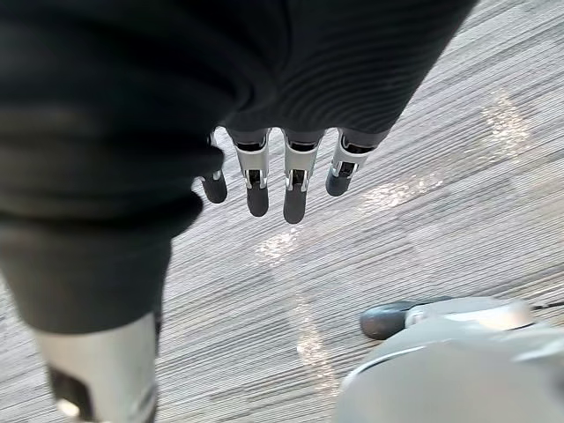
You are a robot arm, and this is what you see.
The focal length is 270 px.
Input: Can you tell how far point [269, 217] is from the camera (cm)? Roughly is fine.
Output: 63 centimetres from the camera.
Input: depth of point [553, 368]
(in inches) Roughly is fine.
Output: Estimated at 6 inches.
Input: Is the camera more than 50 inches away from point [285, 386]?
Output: nope
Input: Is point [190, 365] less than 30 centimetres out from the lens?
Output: nope
